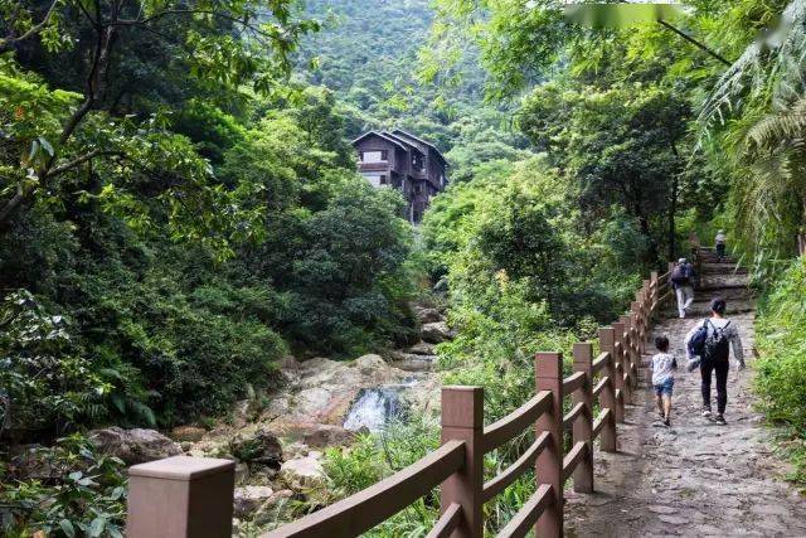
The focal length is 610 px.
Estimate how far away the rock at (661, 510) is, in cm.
510.2
